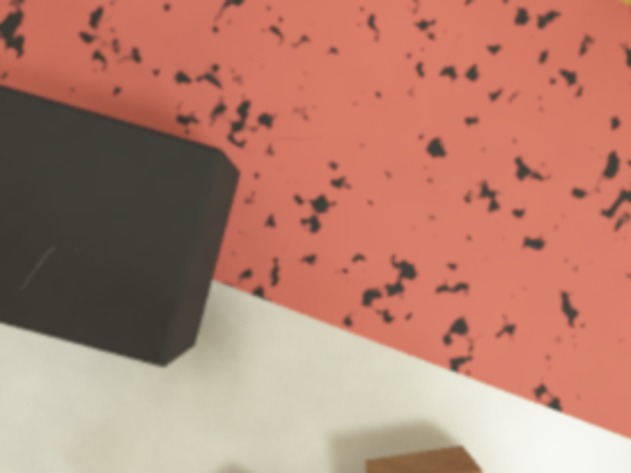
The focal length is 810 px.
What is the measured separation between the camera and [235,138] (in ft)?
0.852

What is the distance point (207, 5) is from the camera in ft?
0.856

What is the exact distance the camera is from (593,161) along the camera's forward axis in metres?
0.260

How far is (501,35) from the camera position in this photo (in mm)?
261

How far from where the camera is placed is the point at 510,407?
25.7 cm

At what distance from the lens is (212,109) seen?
26.0 centimetres

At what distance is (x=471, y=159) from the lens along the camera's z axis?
260mm
